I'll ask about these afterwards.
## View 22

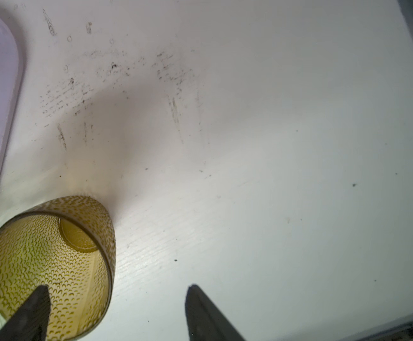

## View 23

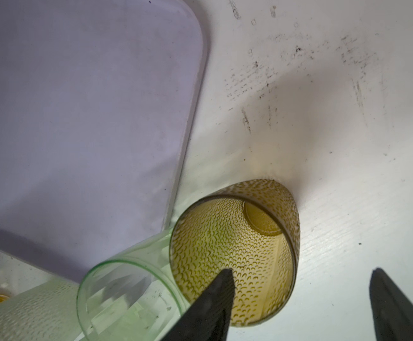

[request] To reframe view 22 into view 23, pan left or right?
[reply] Left.
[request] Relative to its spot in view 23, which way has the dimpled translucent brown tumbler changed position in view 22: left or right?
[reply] Left.
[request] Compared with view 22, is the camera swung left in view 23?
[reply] Yes.
